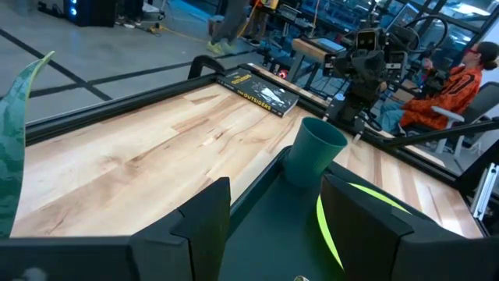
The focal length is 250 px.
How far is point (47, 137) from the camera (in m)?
0.335
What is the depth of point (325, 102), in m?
0.872
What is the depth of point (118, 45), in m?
2.794
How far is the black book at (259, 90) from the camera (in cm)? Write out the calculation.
True size ≈ 20.9 cm
Edge pixels: (227, 75), (292, 107)
Size in the image = √((292 − 227)² + (107 − 75)²) = 72 px
Depth = focal length × true size / size in the image = 250 × 20.9 / 72 = 72.6 cm
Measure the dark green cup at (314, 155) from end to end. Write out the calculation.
True size ≈ 11.9 cm
Edge pixels: (302, 187), (328, 123)
Size in the image = √((328 − 302)² + (187 − 123)²) = 69 px
